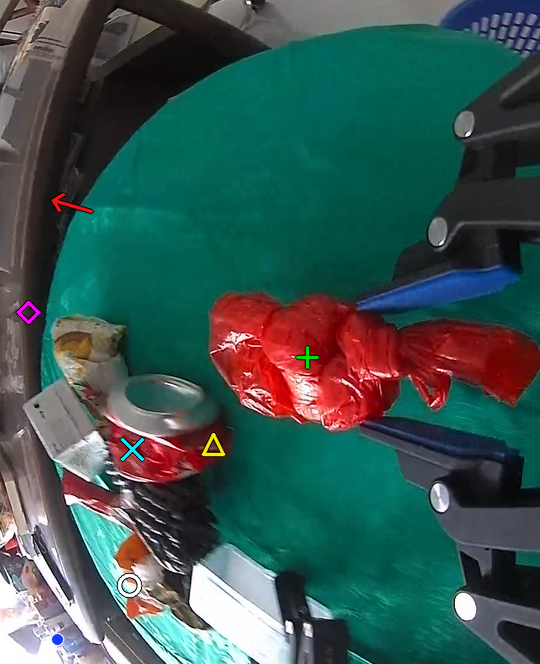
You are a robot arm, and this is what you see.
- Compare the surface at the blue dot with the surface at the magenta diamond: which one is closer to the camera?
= surface at the magenta diamond
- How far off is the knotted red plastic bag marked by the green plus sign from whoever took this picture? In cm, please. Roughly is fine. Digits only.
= 12
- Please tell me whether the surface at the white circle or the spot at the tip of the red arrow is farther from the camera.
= spot at the tip of the red arrow
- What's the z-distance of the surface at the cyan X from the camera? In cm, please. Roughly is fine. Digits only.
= 20
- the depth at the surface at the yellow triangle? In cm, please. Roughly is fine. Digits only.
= 19
